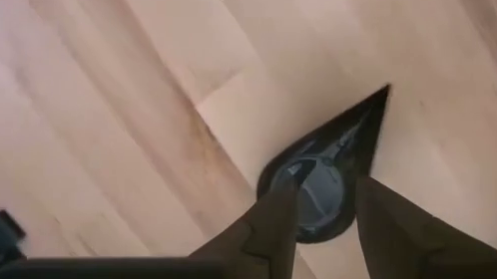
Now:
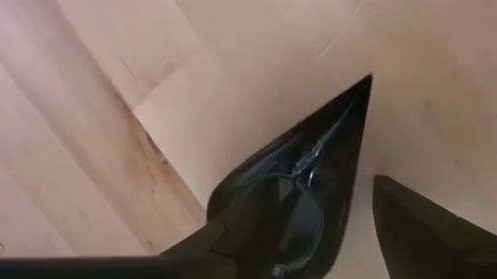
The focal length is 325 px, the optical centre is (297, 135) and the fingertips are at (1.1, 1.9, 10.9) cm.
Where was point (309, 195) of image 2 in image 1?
[337, 172]
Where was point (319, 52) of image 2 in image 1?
[346, 64]
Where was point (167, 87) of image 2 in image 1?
[227, 89]
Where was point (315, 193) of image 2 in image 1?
[342, 171]
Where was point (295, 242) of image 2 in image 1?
[328, 203]
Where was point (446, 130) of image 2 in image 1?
[434, 121]
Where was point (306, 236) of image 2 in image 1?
[332, 199]
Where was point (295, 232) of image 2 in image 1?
[329, 195]
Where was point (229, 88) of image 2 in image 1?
[278, 90]
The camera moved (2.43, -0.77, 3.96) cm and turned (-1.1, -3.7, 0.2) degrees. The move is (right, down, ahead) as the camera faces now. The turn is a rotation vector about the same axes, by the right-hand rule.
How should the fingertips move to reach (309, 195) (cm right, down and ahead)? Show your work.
Match in image 1: (337, 172)
Lens distortion: small
With the camera's turn undone = (337, 172) rotated by (1.1, 3.7, -0.2) degrees = (359, 166)
Disparity in x = 359 - 309 = 50 px
Pixels from centre = 359 - 297 = 62 px
Depth = (focal length * move right - pixels from centre * move ahead) / disparity = (325 * 2.43 - 62 * 3.96) / 50 = (789.75 - 245.52) / 50 = 544.23 / 50 = 10.9 cm
Right of the camera = (x - centre x) * depth / focal length = (309 - 297) * 10.9 / 325 = 0.4 cm
Down from the camera = (y - centre y) * depth / focal length = (195 - 135) * 10.9 / 325 = 2.0 cm
Offset = (right, down, depth) - fingertips = (0.4, 2.0, 10.9) - (1.1, 1.9, 10.9) = (-0.7, 0.1, 0.0) cm
Between the fingers? yes
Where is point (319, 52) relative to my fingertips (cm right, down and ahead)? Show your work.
Match in image 1: (346, 64)
Lens distortion: small
With the camera's turn undone = (346, 64) rotated by (1.1, 3.7, -0.2) degrees = (368, 56)
Disparity in x = 368 - 319 = 49 px
Pixels from centre = 368 - 297 = 71 px
Depth = (focal length * move right - pixels from centre * move ahead) / disparity = (325 * 2.43 - 71 * 3.96) / 49 = (789.75 - 281.16) / 49 = 508.59 / 49 = 10.4 cm
Right of the camera = (x - centre x) * depth / focal length = (319 - 297) * 10.4 / 325 = 0.7 cm
Down from the camera = (y - centre y) * depth / focal length = (52 - 135) * 10.4 / 325 = -2.7 cm
Offset = (right, down, depth) - fingertips = (0.7, -2.7, 10.4) - (1.1, 1.9, 10.9) = (-0.4, -4.6, -0.5) cm
Between the fingers? no
